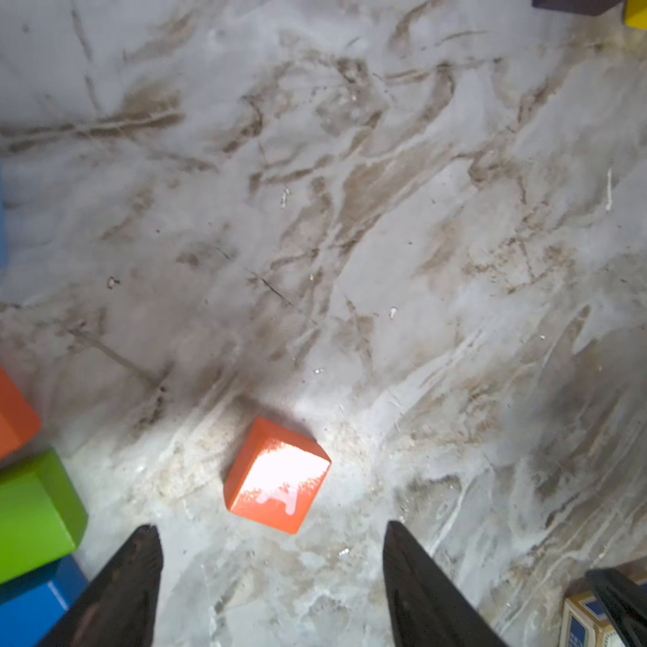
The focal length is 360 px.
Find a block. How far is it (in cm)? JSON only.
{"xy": [276, 476], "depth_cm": 12.9}
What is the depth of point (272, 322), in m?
0.133
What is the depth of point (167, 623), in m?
0.146
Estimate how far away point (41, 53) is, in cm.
10.4
